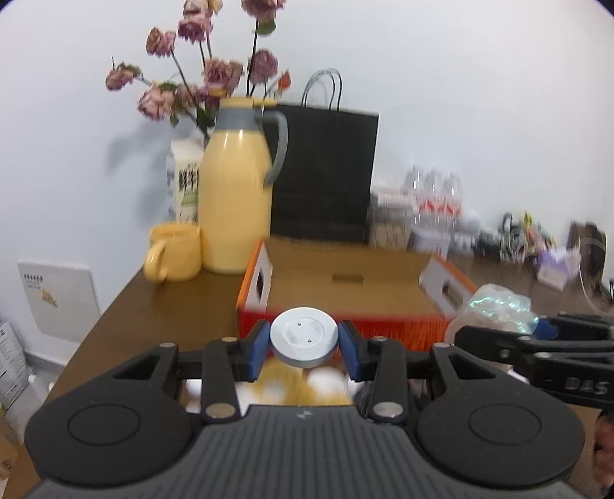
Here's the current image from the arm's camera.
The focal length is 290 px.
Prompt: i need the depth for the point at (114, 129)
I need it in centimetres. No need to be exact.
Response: 61

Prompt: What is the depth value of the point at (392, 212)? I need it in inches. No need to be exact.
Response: 25

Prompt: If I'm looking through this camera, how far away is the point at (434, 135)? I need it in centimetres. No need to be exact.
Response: 71

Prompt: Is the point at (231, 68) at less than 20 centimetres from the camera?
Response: No.

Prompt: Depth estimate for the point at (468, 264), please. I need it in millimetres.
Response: 694

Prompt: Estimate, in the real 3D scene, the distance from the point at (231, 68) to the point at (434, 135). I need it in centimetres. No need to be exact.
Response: 57

